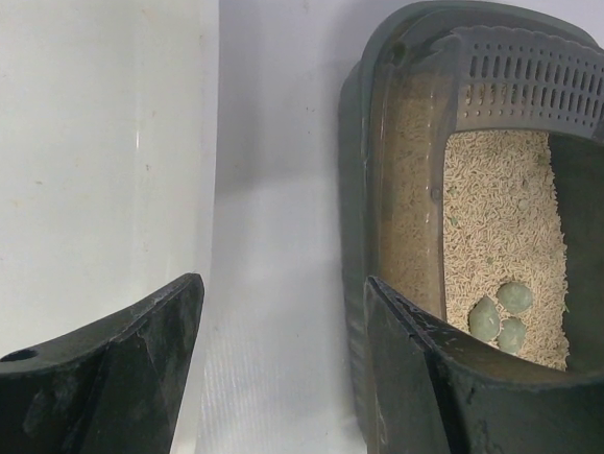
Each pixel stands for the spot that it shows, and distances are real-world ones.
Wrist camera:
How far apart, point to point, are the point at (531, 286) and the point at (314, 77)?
about 0.260m

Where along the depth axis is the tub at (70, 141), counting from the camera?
about 0.226m

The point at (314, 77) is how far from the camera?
about 0.288m

